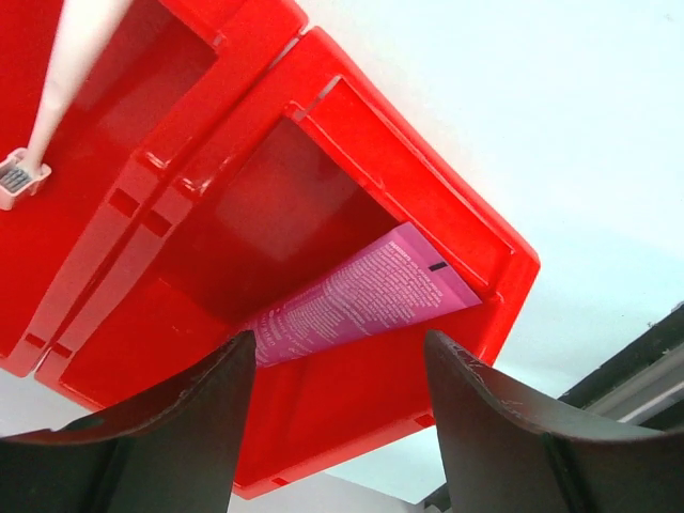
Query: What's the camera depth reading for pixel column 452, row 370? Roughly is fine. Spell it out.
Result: Twelve centimetres.
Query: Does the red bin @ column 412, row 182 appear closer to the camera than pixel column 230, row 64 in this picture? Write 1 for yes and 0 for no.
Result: 0
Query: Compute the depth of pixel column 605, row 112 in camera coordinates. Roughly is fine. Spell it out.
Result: Fifteen centimetres.
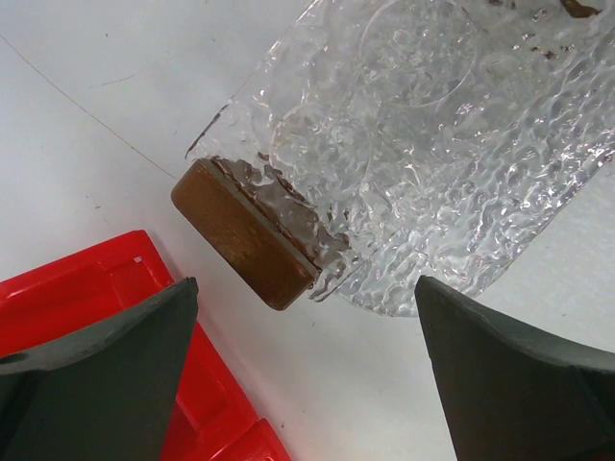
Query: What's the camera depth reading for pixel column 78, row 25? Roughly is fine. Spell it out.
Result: Twenty-three centimetres.
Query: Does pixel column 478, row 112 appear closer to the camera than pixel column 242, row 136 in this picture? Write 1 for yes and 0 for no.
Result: 1
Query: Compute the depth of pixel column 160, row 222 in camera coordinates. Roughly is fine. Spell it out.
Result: Twenty-three centimetres.
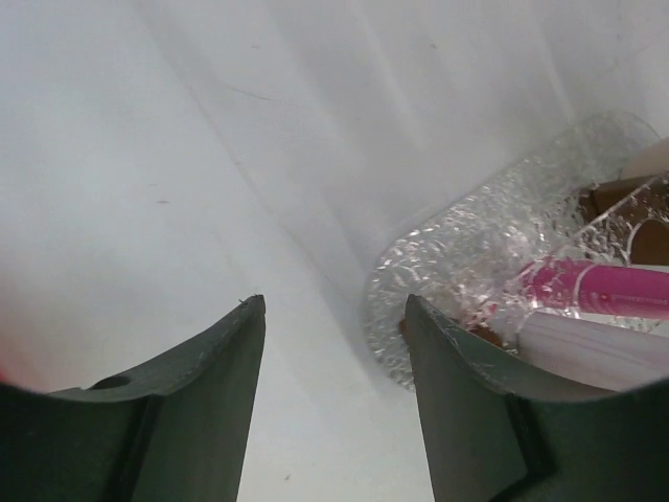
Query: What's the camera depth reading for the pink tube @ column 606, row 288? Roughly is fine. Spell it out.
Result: Twenty centimetres.
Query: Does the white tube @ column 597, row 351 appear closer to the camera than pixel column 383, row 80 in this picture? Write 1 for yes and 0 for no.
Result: 1
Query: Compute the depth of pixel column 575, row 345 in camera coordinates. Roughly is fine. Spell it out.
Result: Seventeen centimetres.
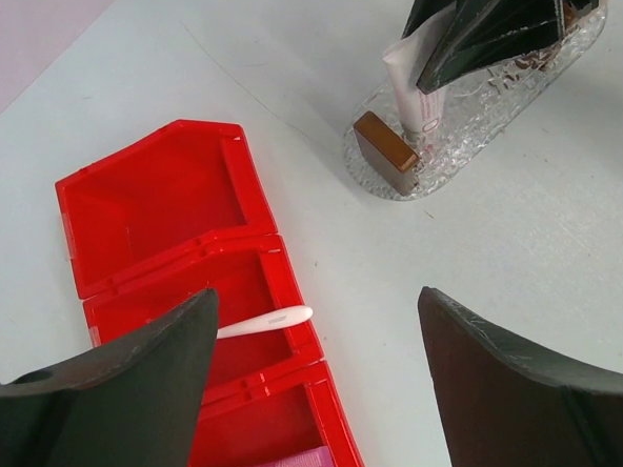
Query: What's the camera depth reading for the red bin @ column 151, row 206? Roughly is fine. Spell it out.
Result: Forty-five centimetres.
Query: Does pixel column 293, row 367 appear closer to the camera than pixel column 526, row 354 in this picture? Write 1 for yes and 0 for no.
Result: 0
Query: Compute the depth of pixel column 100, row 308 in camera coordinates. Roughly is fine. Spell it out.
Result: Thirty-six centimetres.
